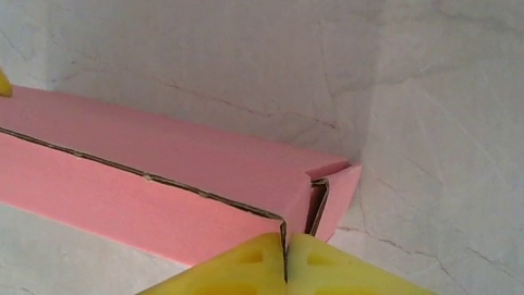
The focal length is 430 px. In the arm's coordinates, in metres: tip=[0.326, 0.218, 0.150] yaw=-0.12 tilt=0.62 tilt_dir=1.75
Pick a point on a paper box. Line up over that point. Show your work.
Paper box: at (178, 189)
Spot straight below the gripper: (339, 196)
Error right in the image ≈ -0.026 m
Error up in the image ≈ 0.015 m
Image right, in the arm's axes = (cos(yaw), sin(yaw)) = (cos(-0.12), sin(-0.12)) = (0.993, -0.120)
Image up, in the arm's axes = (-sin(yaw), cos(yaw)) = (0.120, 0.993)
Move = error right · image right + error up · image up = -0.026 · (0.993, -0.120) + 0.015 · (0.120, 0.993) = (-0.024, 0.018) m
Goal = tip + move = (0.326, 0.218) + (-0.024, 0.018) = (0.302, 0.236) m
Distance to move = √((-0.024)² + 0.018²) = 0.030 m
Lined up before moving (within 0.02 m)? 0.030 ≥ 0.02, so no
